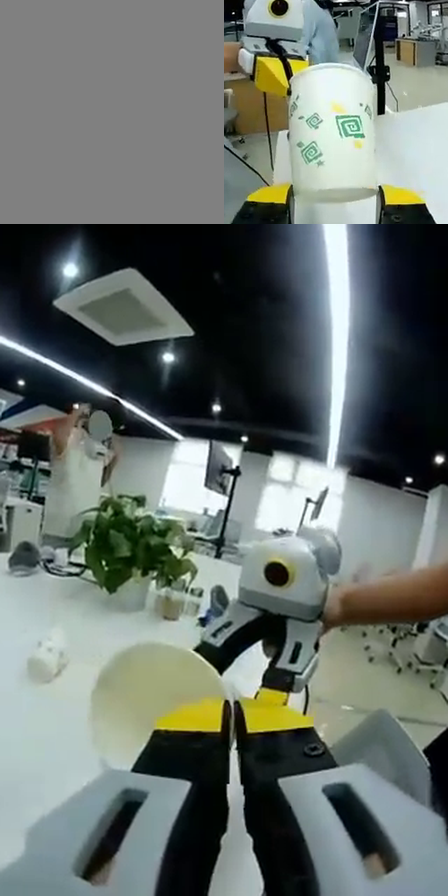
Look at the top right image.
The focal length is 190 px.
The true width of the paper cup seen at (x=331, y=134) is 5.4cm.
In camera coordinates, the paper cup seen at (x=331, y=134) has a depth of 10.4cm.
